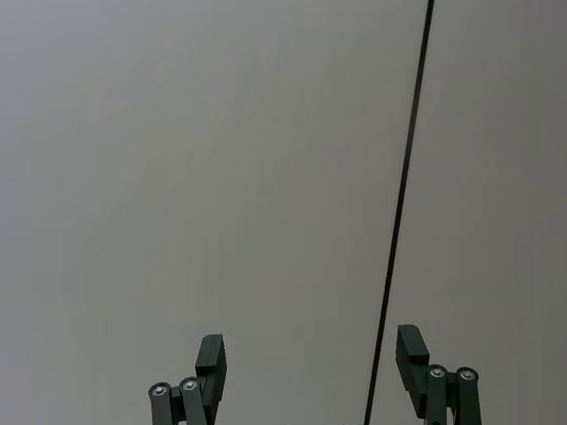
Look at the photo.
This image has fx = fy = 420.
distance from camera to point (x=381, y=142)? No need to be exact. 28 centimetres.
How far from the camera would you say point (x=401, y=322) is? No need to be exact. 29 centimetres.
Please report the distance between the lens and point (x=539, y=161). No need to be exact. 26 centimetres.
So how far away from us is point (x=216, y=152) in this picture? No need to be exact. 31 centimetres.
